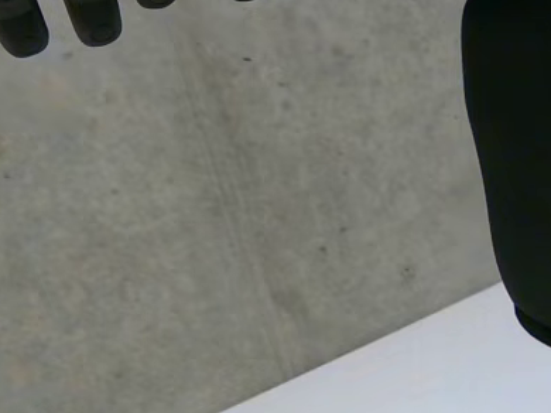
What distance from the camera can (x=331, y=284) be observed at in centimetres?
76.7

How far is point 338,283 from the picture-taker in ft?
2.527

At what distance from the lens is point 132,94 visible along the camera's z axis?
67.2 cm

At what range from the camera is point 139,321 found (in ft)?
2.262

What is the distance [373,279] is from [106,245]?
0.367 m

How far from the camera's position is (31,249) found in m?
0.646

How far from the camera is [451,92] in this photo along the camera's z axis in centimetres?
81.0

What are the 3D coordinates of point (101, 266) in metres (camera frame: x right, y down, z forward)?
(-0.213, 0.073, 0.672)

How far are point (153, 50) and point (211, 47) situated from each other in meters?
0.073

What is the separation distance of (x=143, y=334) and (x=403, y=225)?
15.24 inches

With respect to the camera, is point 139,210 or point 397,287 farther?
point 397,287

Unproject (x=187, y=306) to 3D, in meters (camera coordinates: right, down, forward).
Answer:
(-0.113, 0.127, 0.707)

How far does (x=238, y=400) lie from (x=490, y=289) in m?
0.409

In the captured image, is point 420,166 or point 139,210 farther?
point 420,166

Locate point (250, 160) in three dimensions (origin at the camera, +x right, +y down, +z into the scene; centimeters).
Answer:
(-3.2, -6.0, 72.2)

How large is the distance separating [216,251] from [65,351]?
0.220m

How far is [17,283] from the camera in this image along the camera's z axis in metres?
0.643

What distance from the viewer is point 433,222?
811 millimetres

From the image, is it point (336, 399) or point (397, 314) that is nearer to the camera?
point (336, 399)

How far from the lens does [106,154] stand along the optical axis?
666 mm

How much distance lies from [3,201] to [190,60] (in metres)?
0.279
